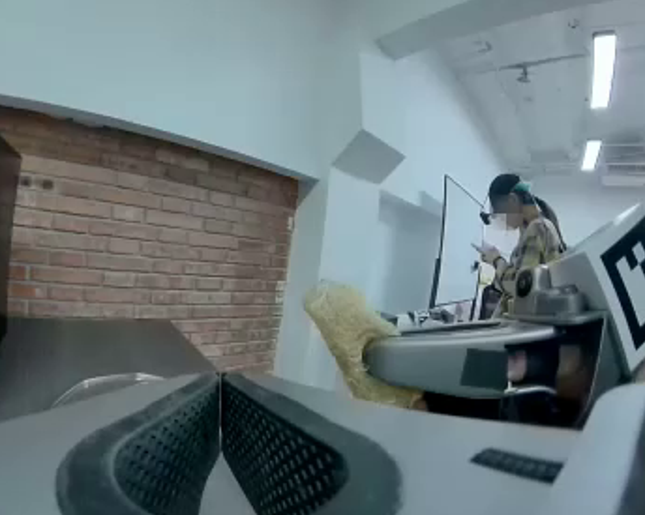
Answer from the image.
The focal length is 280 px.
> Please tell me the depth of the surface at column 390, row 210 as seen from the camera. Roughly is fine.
184 cm
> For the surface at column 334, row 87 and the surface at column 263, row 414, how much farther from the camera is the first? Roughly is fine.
117 cm
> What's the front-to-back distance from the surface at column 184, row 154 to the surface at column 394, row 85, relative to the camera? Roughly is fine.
45 cm
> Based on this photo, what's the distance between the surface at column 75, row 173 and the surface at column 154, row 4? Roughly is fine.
67 cm
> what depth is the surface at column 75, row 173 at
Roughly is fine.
64 cm
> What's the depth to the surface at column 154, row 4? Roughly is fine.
63 cm
